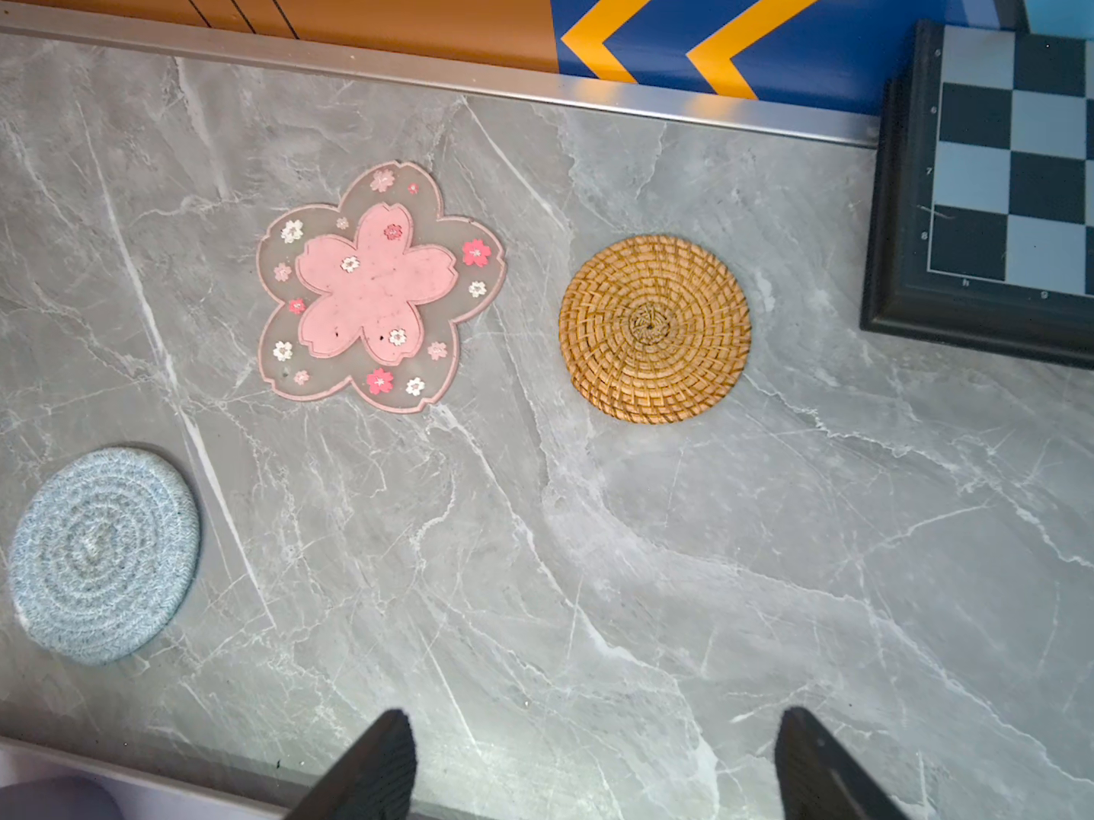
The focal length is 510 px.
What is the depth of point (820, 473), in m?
0.270
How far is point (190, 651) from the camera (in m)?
0.271
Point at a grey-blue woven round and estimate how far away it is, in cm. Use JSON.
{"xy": [105, 544], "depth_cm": 28.1}
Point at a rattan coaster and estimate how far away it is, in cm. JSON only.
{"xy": [654, 309], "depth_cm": 28.9}
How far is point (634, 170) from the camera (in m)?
0.317
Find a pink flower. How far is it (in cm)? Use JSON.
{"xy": [369, 299], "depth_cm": 30.5}
